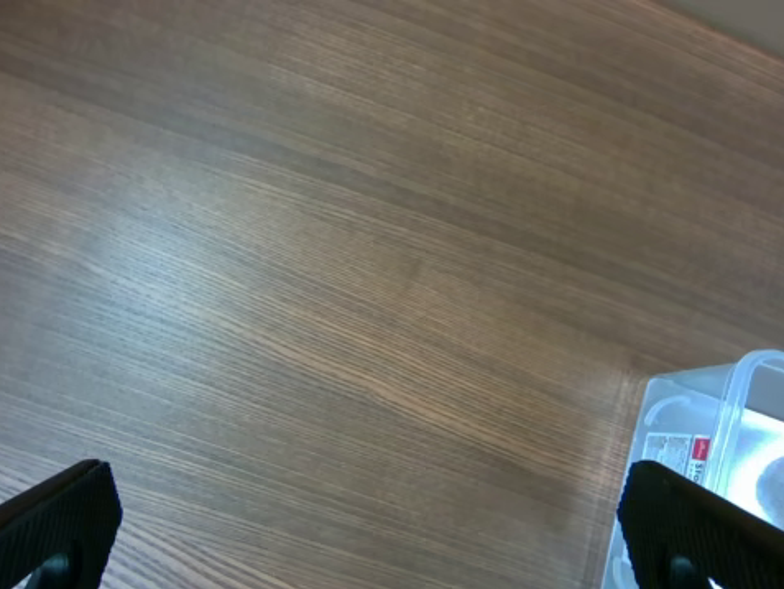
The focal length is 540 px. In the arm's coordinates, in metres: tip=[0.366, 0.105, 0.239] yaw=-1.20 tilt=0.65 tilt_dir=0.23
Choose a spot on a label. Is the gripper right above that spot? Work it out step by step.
Label: pixel (677, 449)
Spot straight below the gripper: (329, 424)
Error right in the picture ~ 0.203 m
Error up in the picture ~ -0.013 m
Picture right, in the arm's axes = (cos(yaw), sin(yaw)) = (cos(-1.20), sin(-1.20)) = (0.362, -0.932)
Picture up, in the arm's axes = (-sin(yaw), cos(yaw)) = (0.932, 0.362)
Move = error right * picture right + error up * picture up = 0.203 * (0.362, -0.932) + (-0.013) * (0.932, 0.362) = (0.061, -0.194) m
Target = tip + move = (0.366, 0.105) + (0.061, -0.194) = (0.427, -0.089) m
Distance to move = sqrt(0.061**2 + (-0.194)**2) = 0.203 m
Lined up (within 0.02 m)? 0.203 >= 0.02, so no
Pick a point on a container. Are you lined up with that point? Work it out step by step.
Container: pixel (776, 428)
Spot straight below the gripper: (329, 424)
Error right in the picture ~ 0.316 m
Error up in the picture ~ -0.003 m
Picture right, in the arm's axes = (cos(yaw), sin(yaw)) = (cos(-1.20), sin(-1.20)) = (0.362, -0.932)
Picture up, in the arm's axes = (-sin(yaw), cos(yaw)) = (0.932, 0.362)
Move = error right * picture right + error up * picture up = 0.316 * (0.362, -0.932) + (-0.003) * (0.932, 0.362) = (0.112, -0.296) m
Target = tip + move = (0.366, 0.105) + (0.112, -0.296) = (0.478, -0.191) m
Distance to move = sqrt(0.112**2 + (-0.296)**2) = 0.316 m
Lined up (within 0.02 m)? 0.316 >= 0.02, so no
